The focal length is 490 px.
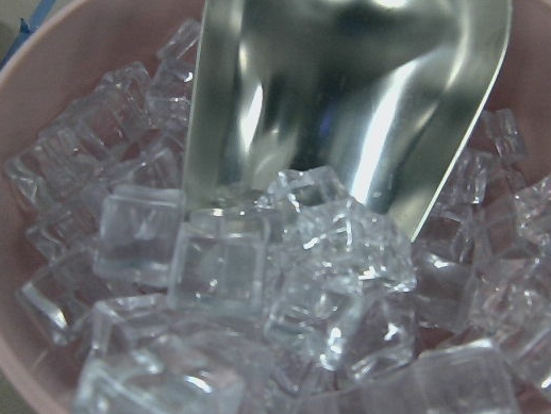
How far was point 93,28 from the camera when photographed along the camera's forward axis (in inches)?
7.33

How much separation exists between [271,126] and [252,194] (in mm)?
32

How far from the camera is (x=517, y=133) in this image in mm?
195

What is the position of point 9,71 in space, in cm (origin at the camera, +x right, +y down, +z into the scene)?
(-8.9, -4.5, 16.6)

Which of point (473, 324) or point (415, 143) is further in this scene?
point (415, 143)

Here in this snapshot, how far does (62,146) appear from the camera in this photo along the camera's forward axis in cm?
18.4

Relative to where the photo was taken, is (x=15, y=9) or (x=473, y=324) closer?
(x=473, y=324)

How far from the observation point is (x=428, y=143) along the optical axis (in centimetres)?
19.0

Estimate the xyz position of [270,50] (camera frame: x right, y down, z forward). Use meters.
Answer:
(-0.002, -0.062, 0.196)

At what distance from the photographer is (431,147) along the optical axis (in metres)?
0.19

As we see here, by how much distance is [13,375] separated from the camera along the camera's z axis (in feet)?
0.43

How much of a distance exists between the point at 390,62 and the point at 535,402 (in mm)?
128

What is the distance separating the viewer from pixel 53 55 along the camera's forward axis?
0.18 meters

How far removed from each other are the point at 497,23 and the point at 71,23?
0.16m

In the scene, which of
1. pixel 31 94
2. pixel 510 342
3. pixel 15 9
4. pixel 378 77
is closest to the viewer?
pixel 510 342

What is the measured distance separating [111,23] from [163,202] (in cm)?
7.9

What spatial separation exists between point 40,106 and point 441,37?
0.15 meters

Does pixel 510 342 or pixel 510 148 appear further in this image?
pixel 510 148

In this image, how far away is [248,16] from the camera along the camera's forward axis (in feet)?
0.63

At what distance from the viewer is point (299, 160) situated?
0.640 ft

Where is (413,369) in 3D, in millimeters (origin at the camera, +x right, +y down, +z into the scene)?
(36, 42, 128)

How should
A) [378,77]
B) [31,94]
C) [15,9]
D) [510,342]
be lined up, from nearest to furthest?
1. [510,342]
2. [31,94]
3. [378,77]
4. [15,9]

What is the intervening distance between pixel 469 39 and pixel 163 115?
0.12 meters
